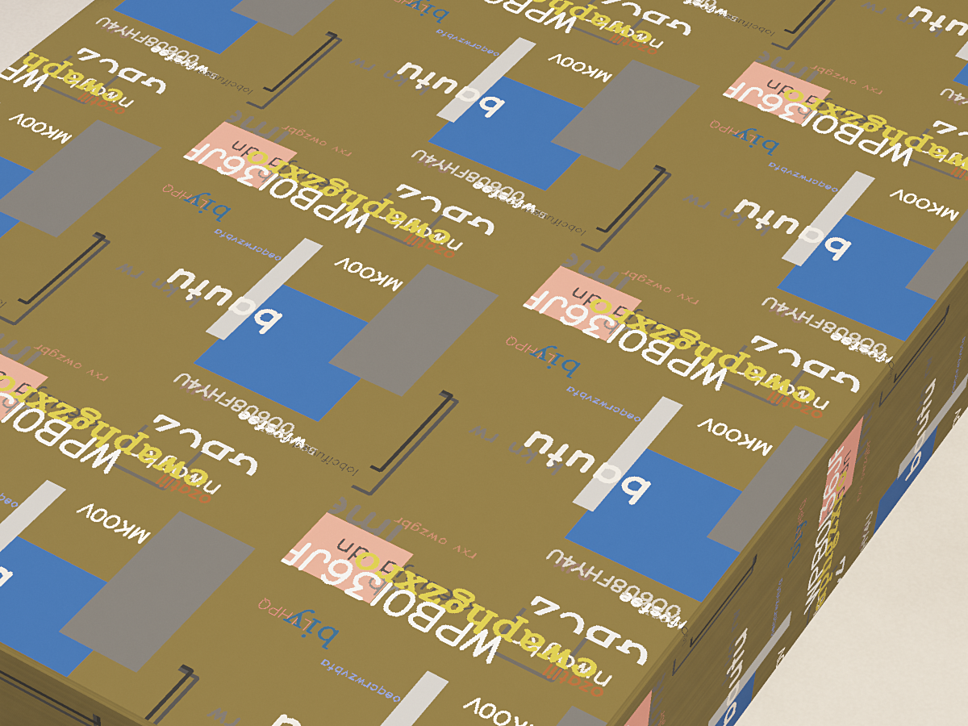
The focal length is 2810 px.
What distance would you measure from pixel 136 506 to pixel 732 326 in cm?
11.4

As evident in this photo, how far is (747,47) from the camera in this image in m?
0.571

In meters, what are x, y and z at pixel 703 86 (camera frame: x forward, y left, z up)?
(0.560, -0.044, 0.055)

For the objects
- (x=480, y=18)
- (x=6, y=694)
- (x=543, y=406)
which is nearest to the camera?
(x=6, y=694)

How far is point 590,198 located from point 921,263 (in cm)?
6.4

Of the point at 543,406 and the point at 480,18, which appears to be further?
the point at 480,18

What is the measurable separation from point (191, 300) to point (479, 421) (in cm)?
6.0

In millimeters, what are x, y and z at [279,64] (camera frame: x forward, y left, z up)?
(561, 41, 60)

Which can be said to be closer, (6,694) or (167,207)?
(6,694)

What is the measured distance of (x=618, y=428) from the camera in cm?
48.7

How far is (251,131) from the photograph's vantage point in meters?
0.545

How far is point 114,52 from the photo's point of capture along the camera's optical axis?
56.2 cm

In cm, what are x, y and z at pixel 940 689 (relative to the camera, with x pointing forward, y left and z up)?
(51.3, -8.4, -6.0)

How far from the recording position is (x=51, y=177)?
1.746 feet

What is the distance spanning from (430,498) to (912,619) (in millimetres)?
107

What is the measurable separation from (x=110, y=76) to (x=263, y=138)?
0.119ft

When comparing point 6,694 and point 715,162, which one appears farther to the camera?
point 715,162

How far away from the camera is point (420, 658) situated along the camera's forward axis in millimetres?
447

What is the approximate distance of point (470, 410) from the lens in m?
0.489

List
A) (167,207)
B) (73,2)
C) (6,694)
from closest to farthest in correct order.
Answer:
(6,694), (167,207), (73,2)

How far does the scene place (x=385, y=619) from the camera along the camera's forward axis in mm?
453

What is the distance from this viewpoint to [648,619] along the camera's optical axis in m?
0.455

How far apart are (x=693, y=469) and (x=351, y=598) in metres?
0.066
